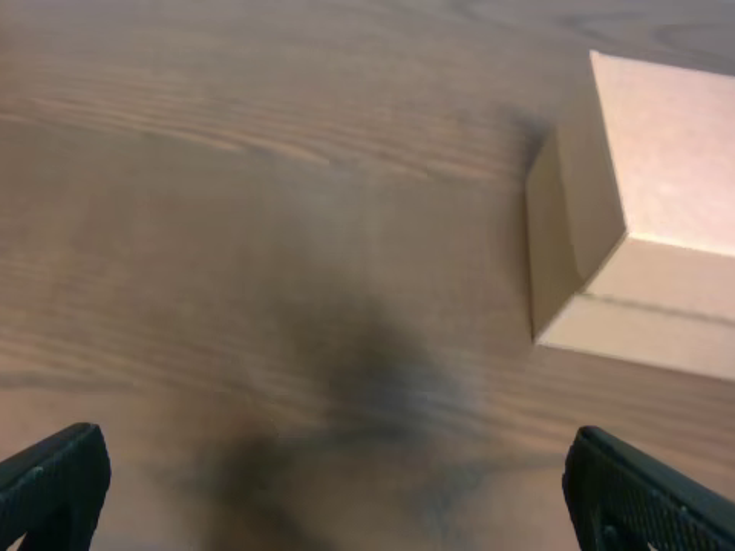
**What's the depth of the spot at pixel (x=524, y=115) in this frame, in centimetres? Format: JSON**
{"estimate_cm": 40.4}

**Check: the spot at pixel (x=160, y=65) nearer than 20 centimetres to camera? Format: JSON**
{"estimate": false}

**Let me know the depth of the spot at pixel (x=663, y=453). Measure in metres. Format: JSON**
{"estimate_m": 0.261}

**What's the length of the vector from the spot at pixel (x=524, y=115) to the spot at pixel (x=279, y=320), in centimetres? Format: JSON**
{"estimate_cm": 26.4}

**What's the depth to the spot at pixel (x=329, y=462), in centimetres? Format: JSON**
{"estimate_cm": 23.7}

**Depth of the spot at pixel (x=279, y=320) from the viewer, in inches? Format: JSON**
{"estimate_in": 10.9}

